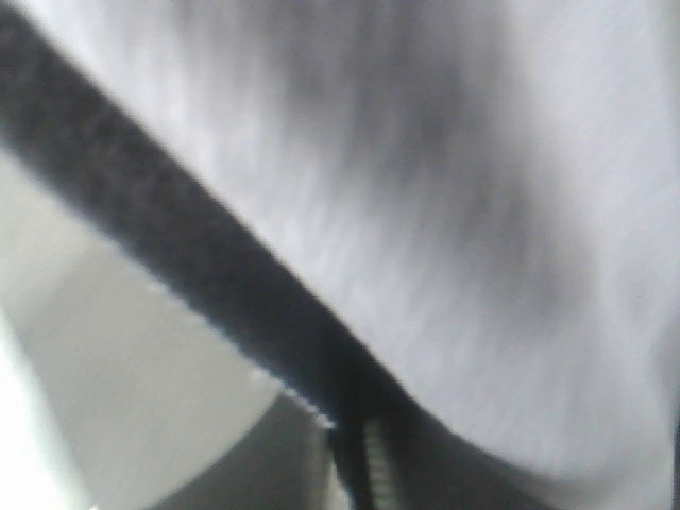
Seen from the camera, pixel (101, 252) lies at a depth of 463 mm.
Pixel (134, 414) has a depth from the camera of 366 mm.
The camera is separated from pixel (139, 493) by 337 mm.
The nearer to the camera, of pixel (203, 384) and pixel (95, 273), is pixel (203, 384).
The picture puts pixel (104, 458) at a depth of 365 mm.
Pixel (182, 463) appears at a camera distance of 329 mm.
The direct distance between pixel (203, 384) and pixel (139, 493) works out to 77 mm.
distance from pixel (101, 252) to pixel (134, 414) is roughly 160 mm
